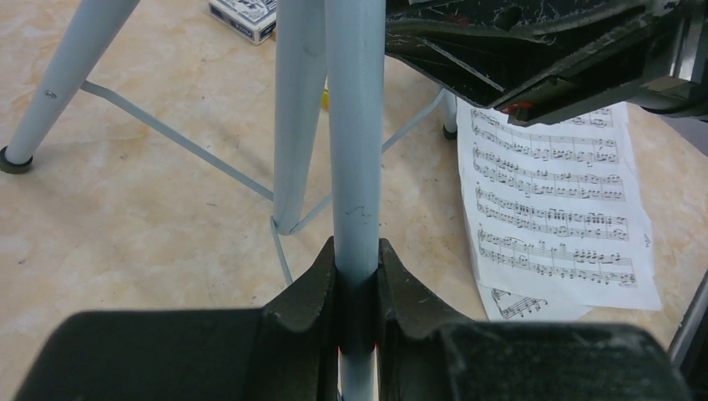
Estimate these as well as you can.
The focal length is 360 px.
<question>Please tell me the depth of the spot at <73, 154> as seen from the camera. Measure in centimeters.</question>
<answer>28.8 centimeters, roughly.</answer>
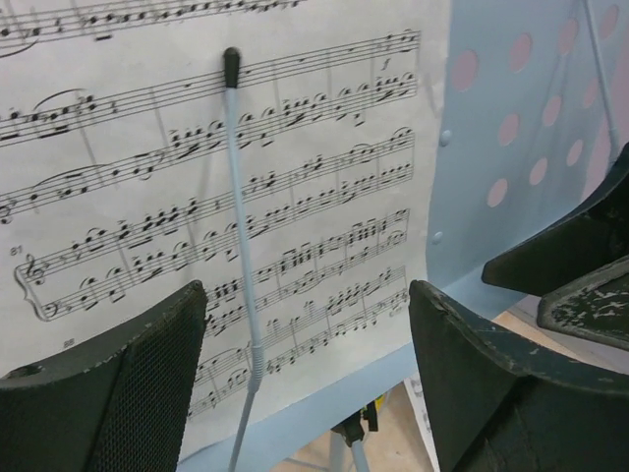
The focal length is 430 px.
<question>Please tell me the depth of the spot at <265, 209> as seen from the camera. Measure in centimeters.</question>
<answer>17.4 centimeters, roughly.</answer>
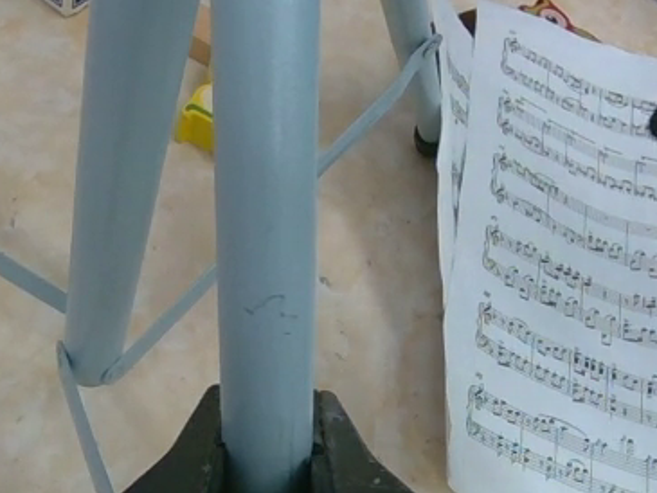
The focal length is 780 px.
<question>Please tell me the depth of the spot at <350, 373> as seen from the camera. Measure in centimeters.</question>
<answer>32.5 centimeters, roughly.</answer>
